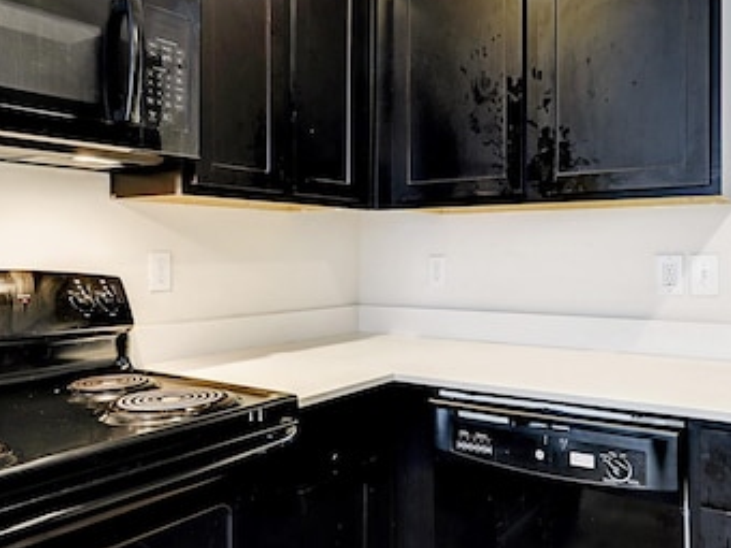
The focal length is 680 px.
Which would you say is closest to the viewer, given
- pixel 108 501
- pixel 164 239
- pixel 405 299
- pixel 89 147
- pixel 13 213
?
pixel 108 501

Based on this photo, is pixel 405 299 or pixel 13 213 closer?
pixel 13 213

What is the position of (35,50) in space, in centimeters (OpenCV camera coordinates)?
(-64, -43, 135)

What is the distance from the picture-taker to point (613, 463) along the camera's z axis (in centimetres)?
151

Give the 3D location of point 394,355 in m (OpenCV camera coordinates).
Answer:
(0.10, 0.26, 2.17)

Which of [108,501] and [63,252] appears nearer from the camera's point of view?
[108,501]

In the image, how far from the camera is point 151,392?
1573mm

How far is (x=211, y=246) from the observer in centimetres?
223

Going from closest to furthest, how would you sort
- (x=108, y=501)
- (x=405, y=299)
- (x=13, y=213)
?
1. (x=108, y=501)
2. (x=13, y=213)
3. (x=405, y=299)

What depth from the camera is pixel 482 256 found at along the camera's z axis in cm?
248

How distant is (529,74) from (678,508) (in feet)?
4.03

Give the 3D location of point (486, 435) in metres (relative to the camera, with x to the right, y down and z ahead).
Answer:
(0.31, 0.40, 1.71)

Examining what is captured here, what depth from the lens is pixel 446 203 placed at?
7.13ft

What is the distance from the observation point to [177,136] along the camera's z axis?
162cm

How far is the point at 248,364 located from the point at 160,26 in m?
0.95

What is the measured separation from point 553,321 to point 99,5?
64.1 inches

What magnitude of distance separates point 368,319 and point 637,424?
4.69 feet

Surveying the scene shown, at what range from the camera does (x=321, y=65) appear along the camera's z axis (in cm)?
212

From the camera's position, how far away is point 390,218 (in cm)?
275

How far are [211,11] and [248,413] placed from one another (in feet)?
3.39

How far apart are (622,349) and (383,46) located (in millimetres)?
1276

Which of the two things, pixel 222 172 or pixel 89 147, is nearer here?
pixel 89 147

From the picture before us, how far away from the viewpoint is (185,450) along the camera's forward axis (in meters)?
1.28
